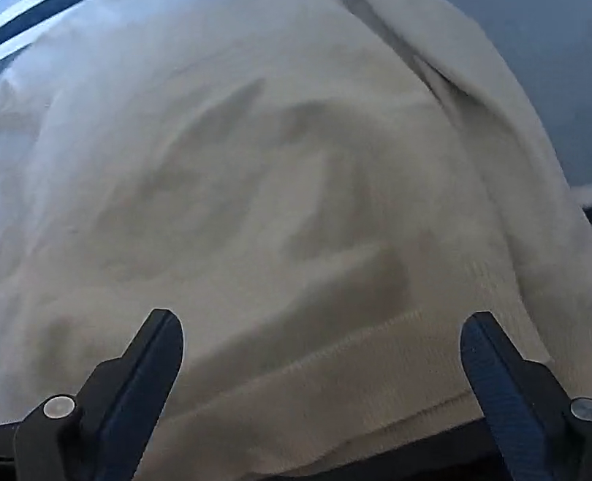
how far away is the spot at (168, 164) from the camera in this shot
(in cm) 31.1 centimetres.
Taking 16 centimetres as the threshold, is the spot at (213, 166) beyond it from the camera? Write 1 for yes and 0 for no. 1
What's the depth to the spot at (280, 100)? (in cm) 29.2 centimetres.
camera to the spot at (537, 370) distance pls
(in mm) 81 millimetres.
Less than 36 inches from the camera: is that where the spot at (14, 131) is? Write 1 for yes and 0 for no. 1
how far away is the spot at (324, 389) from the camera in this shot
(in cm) 21.9 centimetres.
